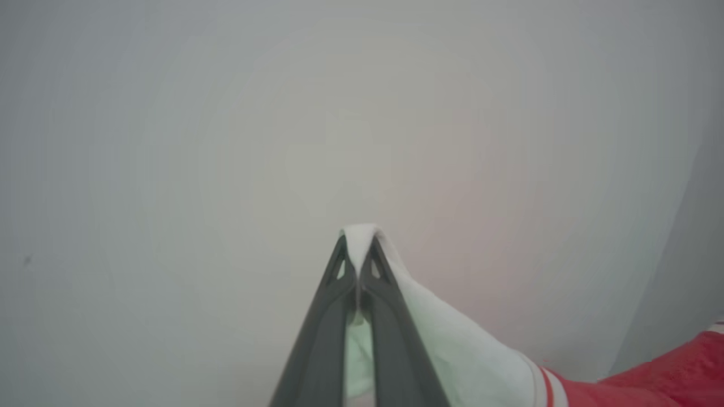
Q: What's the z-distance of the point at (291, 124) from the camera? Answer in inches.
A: 10.9 in
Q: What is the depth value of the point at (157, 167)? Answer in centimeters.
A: 25.7 cm
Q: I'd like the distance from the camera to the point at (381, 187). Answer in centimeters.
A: 27.6 cm
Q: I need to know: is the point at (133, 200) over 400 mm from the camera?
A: No
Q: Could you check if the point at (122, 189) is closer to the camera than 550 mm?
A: Yes
